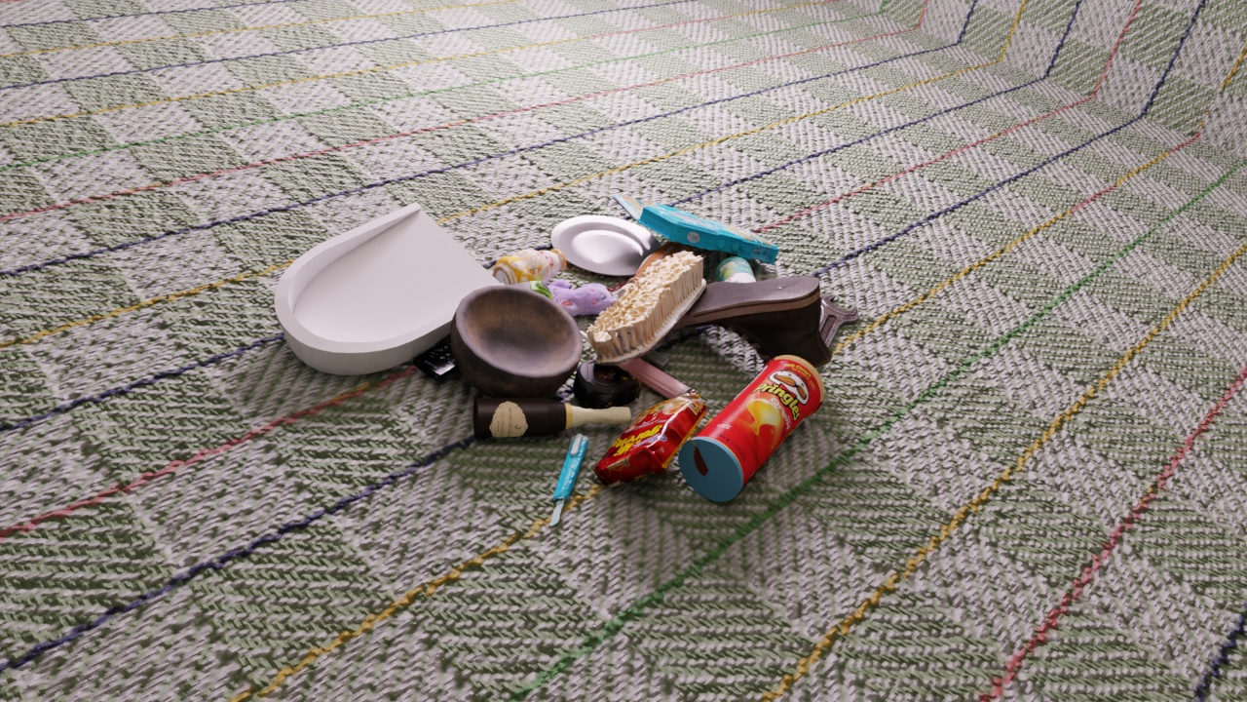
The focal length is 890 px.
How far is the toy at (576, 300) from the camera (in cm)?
126.4
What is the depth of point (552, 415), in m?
1.024
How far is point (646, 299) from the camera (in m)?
1.147
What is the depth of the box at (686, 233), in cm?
142.1
